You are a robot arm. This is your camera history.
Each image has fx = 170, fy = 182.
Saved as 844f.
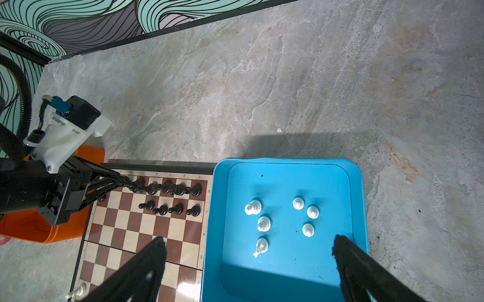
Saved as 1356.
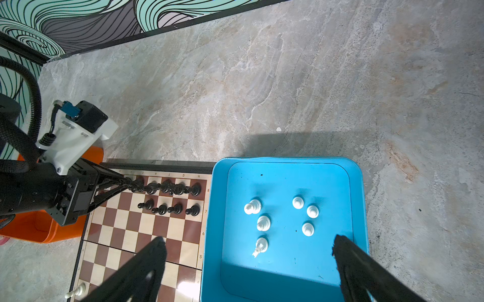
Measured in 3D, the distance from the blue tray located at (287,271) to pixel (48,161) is 33.9 cm.
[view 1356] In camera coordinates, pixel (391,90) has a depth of 24.8 cm.
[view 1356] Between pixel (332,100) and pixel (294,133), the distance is 7.7 cm.
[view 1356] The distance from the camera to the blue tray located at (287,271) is 23.4 cm.
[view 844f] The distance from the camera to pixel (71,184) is 20.8 cm.
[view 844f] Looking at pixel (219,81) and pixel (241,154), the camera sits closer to pixel (241,154).
